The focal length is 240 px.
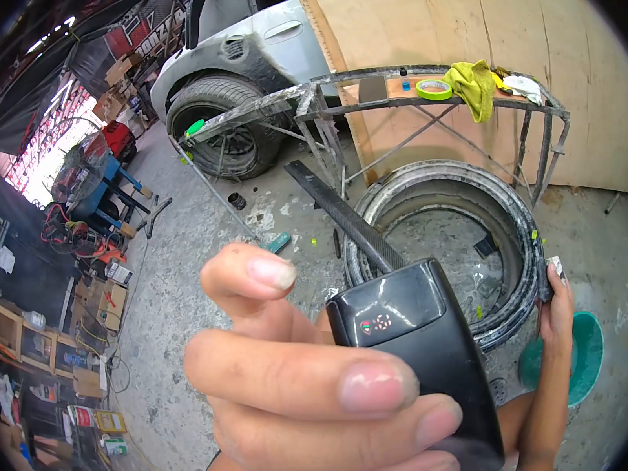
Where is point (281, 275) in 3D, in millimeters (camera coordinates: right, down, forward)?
(-8, 11, 63)

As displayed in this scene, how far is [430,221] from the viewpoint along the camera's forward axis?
2.977ft

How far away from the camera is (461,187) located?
840 millimetres

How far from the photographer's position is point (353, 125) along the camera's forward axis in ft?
2.811

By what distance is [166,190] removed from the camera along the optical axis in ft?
5.903

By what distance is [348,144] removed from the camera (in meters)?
1.263

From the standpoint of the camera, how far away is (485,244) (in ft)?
2.488

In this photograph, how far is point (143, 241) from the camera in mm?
1559

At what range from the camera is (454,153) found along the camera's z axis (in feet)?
2.701

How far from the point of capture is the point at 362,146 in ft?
2.997

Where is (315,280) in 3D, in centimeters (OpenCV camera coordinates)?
(0.7, 18.4, 97.3)

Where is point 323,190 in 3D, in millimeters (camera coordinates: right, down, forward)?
(31, -157, 824)
